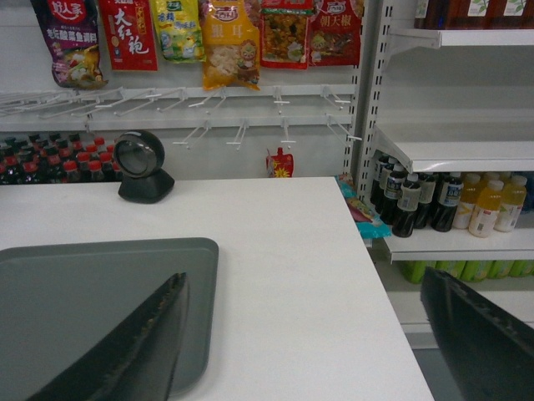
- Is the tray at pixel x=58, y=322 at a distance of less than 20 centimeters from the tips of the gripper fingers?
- No.
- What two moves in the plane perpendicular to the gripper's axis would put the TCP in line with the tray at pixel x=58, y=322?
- Left by 26.9 centimeters, then down by 25.3 centimeters.
